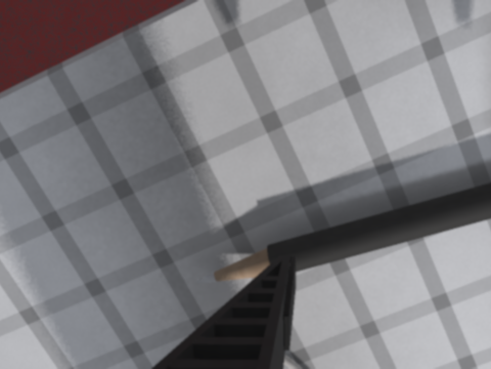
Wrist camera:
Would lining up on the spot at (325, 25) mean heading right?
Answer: No
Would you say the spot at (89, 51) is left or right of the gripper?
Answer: Left
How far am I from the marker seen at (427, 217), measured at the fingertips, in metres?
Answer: 0.032 metres
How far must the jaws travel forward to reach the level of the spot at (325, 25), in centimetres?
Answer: 4.3 centimetres
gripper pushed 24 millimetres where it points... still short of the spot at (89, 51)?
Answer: Yes
